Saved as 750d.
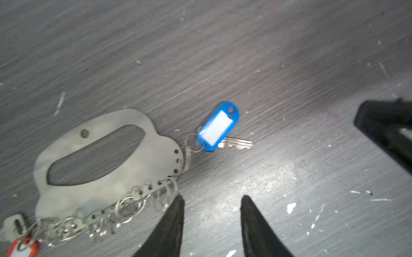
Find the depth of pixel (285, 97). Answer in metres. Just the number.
0.139
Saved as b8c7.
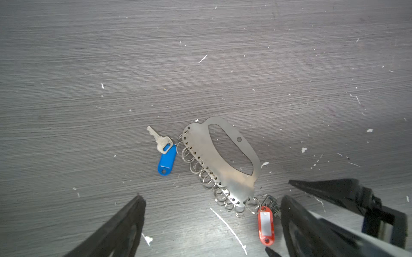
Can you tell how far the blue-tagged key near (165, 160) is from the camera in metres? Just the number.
0.231
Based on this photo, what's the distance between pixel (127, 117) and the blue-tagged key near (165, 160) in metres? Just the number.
0.099
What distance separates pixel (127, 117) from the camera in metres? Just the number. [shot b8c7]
0.246
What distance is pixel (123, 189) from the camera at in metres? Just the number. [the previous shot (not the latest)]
0.139
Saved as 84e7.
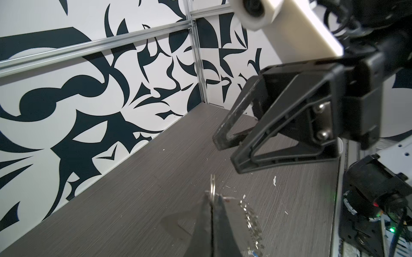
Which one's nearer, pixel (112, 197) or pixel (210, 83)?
pixel (112, 197)
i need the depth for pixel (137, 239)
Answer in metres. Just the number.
0.388
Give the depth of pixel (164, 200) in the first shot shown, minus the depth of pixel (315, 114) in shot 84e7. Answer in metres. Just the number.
0.036
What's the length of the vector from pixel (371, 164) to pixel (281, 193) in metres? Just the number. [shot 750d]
0.093
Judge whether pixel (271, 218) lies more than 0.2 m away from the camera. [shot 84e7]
yep
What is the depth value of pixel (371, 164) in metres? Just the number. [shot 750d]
0.141
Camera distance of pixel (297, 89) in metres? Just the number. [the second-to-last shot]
0.278
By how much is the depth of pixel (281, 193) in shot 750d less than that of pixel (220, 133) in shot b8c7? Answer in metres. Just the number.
0.108
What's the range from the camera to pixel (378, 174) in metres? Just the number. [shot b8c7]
0.247
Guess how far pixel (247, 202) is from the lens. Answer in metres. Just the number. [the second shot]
0.224
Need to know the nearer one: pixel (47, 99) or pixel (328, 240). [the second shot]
pixel (328, 240)
